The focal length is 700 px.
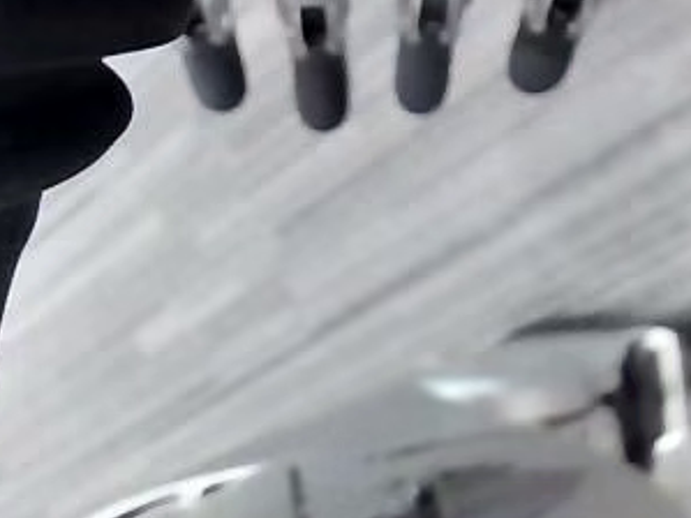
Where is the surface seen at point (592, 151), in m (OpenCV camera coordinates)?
(0.203, -0.088, 0.555)

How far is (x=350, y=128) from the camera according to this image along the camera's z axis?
66.5cm

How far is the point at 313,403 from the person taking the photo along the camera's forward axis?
69.4cm

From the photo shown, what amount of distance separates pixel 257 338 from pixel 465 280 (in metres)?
0.232

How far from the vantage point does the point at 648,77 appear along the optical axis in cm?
53.3

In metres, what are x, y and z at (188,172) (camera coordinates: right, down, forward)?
(-0.170, -0.095, 0.766)

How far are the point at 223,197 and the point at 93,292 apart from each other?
0.706 feet

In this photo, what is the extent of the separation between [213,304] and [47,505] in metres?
0.346

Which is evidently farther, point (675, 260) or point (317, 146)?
point (317, 146)

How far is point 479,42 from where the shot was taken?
0.598 m

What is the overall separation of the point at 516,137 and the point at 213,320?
1.211ft

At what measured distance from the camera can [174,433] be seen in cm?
78.1

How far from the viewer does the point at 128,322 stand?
811 mm

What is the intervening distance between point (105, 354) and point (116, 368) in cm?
2.4

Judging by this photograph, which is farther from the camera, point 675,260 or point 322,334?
point 322,334

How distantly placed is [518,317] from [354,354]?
0.163 meters

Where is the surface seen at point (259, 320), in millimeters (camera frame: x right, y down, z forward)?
(-86, 61, 723)

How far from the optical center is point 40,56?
63mm

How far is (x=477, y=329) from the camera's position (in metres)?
0.610

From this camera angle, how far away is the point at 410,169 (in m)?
0.635
